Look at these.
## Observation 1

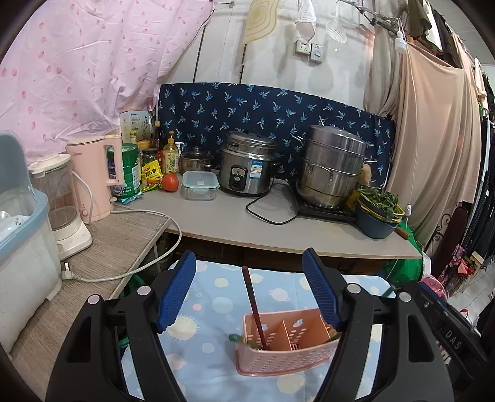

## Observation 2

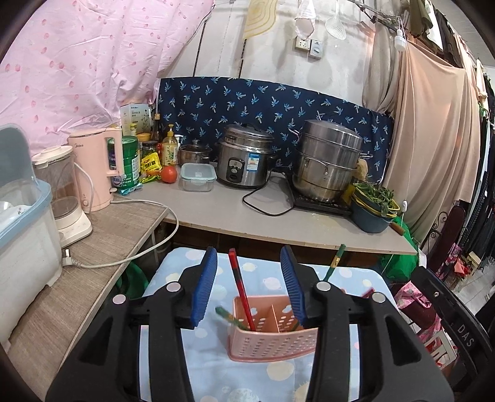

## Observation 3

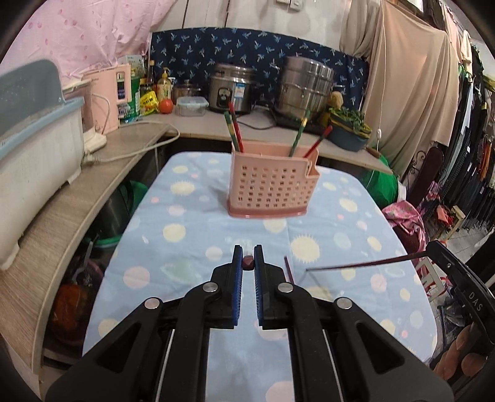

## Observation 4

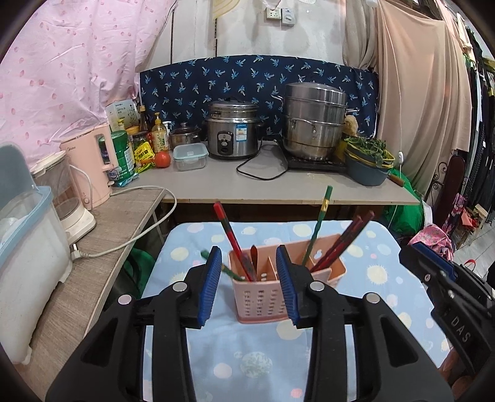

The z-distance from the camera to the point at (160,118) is 40 in.
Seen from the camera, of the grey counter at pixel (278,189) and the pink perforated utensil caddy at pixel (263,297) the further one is the grey counter.
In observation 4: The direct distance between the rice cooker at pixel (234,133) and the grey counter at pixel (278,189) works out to 12 in.
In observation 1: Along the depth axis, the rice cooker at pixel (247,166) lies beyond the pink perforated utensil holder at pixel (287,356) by 23 in.
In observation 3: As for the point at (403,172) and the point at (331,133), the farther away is the point at (403,172).
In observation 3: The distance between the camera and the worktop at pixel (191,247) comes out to 13 in.
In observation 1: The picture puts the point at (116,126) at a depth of 27 in.
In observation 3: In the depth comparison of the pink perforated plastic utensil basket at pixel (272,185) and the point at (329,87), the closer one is the pink perforated plastic utensil basket at pixel (272,185).
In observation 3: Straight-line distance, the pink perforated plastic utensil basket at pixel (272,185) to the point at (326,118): 29 in.
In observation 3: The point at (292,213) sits 17 in from the camera.
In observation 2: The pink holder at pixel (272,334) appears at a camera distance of 8 in.
